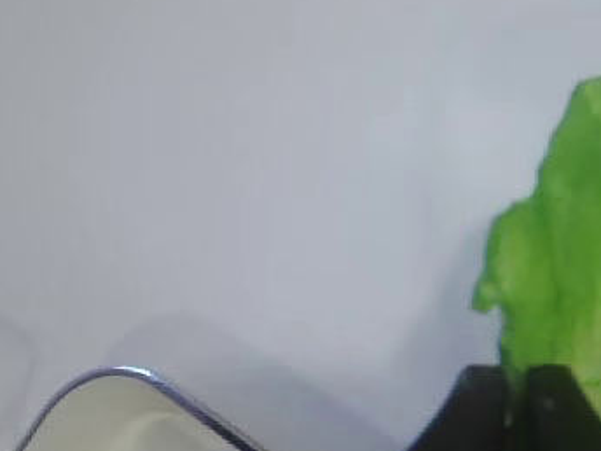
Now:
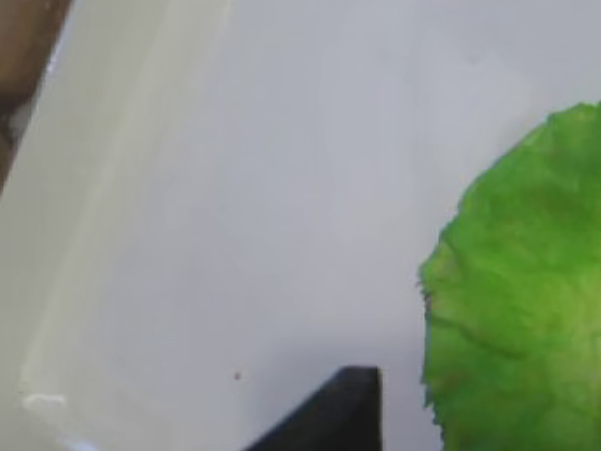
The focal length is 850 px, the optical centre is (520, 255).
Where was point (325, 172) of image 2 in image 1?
out of view
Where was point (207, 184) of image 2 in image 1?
out of view
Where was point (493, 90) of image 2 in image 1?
out of view
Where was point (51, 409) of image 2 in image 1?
out of view
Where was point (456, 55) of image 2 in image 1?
out of view
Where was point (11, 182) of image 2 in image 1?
out of view
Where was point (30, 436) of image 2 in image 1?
out of view
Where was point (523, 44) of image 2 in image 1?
out of view
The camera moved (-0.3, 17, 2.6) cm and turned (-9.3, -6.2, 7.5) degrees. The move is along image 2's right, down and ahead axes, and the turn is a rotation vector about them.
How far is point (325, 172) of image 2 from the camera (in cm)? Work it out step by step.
In image 1: out of view, so can't triangulate
Depth ≈ 25.1 cm
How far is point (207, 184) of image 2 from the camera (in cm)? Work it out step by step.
In image 1: out of view, so can't triangulate
Depth ≈ 26.8 cm
